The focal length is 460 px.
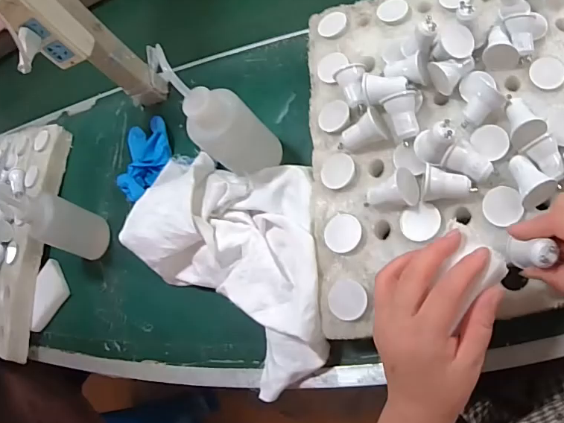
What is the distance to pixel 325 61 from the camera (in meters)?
0.467

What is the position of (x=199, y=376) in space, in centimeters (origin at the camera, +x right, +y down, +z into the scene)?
(-9.9, 18.3, 48.1)

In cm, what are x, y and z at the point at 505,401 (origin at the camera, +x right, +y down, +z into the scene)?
(21.4, 20.7, 40.4)

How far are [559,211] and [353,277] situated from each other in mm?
184

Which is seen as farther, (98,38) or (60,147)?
(60,147)

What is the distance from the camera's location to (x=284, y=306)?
1.422ft

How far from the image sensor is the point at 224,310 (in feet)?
1.595

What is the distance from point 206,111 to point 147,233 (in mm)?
153

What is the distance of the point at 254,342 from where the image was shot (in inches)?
18.13

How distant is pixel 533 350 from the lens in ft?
1.122

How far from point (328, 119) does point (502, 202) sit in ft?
0.612

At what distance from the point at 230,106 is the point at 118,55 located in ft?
0.698

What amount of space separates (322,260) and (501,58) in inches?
10.06

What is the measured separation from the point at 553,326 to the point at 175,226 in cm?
37.7

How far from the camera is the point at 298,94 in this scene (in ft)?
1.713

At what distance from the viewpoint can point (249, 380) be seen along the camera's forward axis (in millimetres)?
448

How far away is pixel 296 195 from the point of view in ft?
1.483

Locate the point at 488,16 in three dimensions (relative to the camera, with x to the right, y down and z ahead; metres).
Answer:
(0.206, -0.198, 0.399)

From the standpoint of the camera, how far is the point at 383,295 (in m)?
0.314
